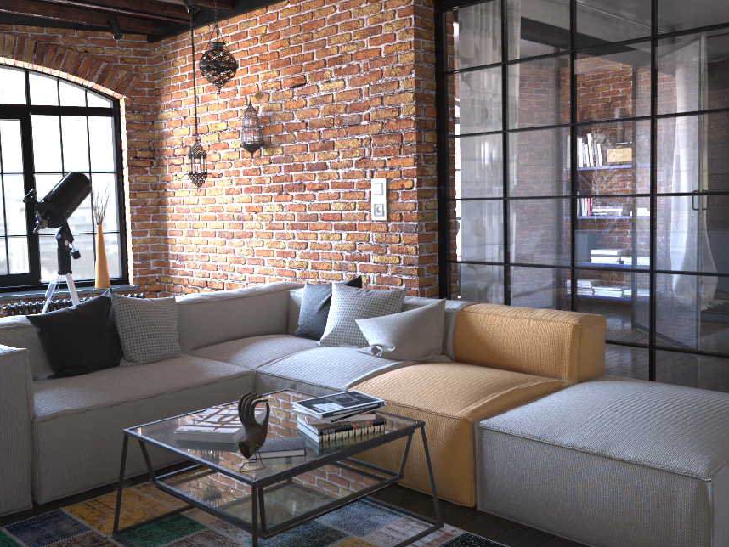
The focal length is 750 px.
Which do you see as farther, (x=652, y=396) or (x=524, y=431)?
(x=652, y=396)

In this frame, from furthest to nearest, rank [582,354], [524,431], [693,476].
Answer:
1. [582,354]
2. [524,431]
3. [693,476]

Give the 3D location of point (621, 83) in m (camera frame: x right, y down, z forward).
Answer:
(1.27, -0.94, 3.72)

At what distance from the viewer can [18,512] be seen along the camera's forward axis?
9.86ft

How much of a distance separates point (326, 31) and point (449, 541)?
339 centimetres

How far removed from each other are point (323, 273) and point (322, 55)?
1.44 meters

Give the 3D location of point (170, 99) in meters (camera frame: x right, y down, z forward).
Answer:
(-1.61, -1.44, 6.23)

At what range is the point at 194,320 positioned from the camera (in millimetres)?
4347

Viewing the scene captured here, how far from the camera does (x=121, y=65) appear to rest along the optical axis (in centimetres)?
628

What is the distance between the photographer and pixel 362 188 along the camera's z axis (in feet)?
15.6

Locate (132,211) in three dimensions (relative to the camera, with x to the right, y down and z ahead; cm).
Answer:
(-198, -53, 641)

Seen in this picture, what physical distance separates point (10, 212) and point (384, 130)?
1591 inches

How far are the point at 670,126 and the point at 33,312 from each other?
496cm

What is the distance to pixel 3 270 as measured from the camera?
40.3 meters

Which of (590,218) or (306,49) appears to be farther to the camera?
(306,49)

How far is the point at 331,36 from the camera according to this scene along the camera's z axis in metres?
4.83

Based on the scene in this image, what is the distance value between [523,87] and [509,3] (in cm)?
47

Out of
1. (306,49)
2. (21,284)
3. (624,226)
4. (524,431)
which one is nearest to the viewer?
(524,431)

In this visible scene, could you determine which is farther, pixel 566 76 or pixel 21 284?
pixel 21 284

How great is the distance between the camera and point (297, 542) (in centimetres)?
266

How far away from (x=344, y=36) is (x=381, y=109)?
572 mm

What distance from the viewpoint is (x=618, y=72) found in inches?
147

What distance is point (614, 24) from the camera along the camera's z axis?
3713 millimetres
